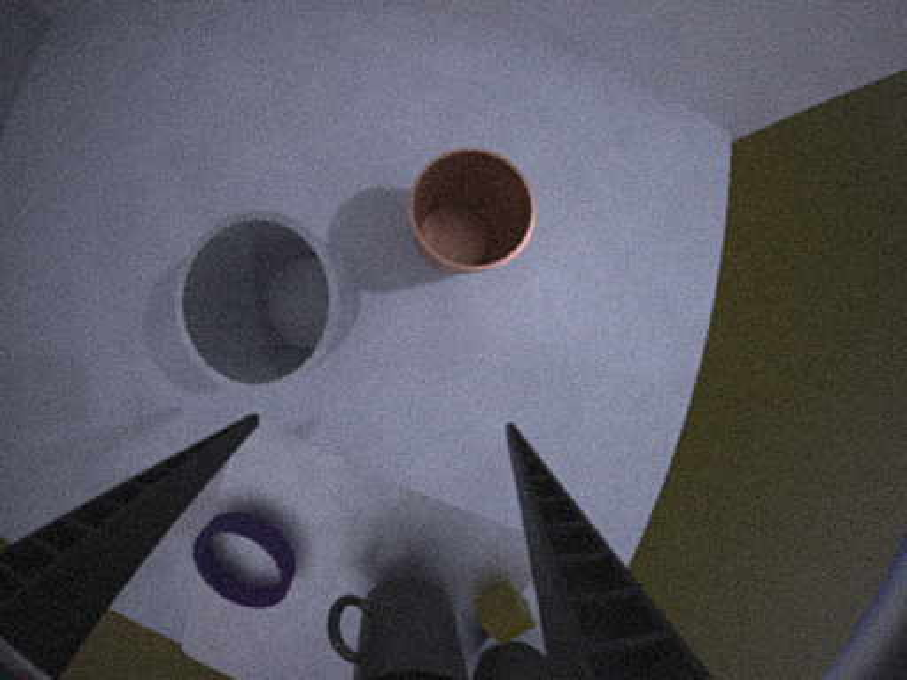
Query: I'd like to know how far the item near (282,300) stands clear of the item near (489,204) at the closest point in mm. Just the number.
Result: 41
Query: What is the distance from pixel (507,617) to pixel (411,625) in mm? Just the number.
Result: 88
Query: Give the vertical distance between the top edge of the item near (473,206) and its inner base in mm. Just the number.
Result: 97
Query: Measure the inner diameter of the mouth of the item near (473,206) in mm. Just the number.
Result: 61
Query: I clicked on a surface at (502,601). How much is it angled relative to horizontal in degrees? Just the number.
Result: 89
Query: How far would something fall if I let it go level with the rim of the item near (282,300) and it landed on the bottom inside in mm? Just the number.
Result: 113
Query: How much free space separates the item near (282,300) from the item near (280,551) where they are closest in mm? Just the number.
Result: 150
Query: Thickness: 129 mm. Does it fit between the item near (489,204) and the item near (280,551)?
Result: yes
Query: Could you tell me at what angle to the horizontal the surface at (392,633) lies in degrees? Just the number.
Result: 89
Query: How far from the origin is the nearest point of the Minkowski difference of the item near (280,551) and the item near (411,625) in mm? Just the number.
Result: 44
